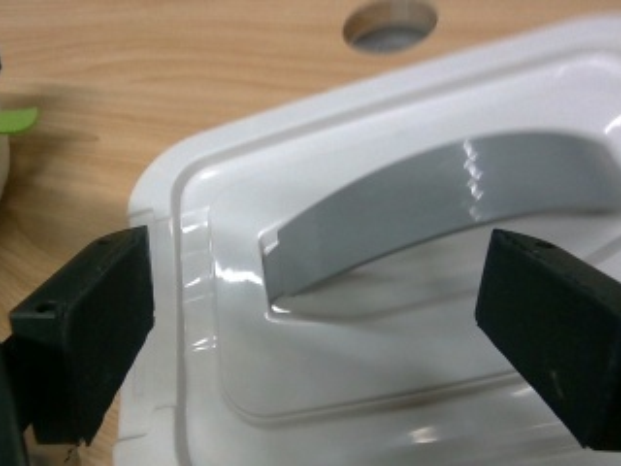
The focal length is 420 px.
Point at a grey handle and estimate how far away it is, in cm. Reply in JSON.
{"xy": [497, 177], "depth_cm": 11.0}
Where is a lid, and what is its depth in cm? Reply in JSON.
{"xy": [321, 208], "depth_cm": 13.2}
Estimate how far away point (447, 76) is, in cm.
18.9
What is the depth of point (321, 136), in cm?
19.7
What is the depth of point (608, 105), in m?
0.166
